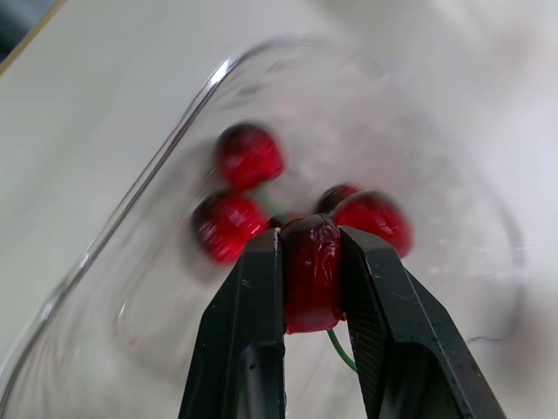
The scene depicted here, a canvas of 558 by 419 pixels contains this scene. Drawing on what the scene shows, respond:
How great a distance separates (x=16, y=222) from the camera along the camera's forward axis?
136mm

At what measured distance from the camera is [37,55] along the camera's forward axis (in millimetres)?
144

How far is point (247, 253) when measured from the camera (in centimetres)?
7.8

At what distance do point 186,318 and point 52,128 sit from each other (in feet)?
0.33

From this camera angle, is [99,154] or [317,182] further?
[317,182]

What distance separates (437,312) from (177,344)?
129 mm

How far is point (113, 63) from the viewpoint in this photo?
6.04 inches

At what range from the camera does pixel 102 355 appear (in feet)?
0.48

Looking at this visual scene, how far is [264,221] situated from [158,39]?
100 mm

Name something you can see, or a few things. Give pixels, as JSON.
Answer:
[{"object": "green stem", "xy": [334, 338]}]

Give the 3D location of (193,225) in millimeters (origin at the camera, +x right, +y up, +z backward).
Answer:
(-40, -6, -159)

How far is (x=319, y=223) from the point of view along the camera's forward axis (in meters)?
0.09

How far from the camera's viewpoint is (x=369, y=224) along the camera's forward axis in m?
0.15

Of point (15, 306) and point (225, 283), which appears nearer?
point (225, 283)

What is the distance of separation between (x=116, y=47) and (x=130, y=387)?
152 mm

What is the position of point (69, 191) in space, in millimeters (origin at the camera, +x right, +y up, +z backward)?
(-89, 9, -144)

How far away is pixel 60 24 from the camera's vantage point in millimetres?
148
